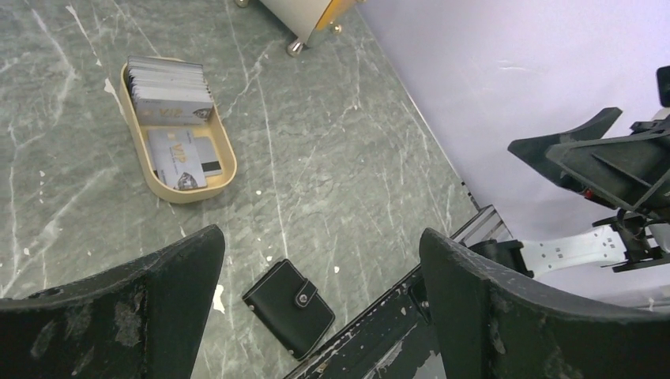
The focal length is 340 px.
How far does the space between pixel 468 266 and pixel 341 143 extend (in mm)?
533

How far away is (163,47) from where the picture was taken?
491mm

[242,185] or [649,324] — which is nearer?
[649,324]

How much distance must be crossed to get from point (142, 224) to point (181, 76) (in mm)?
186

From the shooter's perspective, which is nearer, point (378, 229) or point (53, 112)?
point (53, 112)

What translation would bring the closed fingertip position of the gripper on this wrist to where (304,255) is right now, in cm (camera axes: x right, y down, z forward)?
(-3.6, 7.3, 33.6)

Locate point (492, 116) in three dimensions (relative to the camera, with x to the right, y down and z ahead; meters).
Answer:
(0.350, -0.166, 0.749)

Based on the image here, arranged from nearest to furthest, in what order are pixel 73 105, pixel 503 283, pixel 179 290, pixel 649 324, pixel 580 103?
pixel 649 324
pixel 503 283
pixel 179 290
pixel 73 105
pixel 580 103

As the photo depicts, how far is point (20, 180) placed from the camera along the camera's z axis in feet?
1.114

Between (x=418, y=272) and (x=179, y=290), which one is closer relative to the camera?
(x=179, y=290)

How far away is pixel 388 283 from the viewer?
1.801 ft

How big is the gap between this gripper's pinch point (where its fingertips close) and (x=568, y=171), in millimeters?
256

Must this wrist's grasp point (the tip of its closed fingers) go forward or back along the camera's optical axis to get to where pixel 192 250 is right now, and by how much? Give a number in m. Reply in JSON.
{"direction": "back", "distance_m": 0.033}

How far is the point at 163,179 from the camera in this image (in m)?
0.410

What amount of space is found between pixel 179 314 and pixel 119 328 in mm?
30

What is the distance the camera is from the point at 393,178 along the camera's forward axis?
66.2cm

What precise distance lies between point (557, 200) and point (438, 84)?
366mm

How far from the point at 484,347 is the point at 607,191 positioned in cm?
28.5

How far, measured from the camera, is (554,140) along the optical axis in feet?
1.225

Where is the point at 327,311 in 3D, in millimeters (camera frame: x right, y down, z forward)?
(-9, 158, 449)

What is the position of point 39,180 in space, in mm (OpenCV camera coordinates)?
(-305, -12, 348)

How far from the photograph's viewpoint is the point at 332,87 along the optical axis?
0.667 meters

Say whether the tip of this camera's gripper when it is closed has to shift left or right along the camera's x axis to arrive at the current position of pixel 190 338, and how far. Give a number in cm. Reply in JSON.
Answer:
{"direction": "left", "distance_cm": 4.3}

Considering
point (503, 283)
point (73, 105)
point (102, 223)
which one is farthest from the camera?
point (73, 105)

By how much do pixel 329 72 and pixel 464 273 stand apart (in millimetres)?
641

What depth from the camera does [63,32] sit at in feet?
1.383

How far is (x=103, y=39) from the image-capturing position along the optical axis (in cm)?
44.6
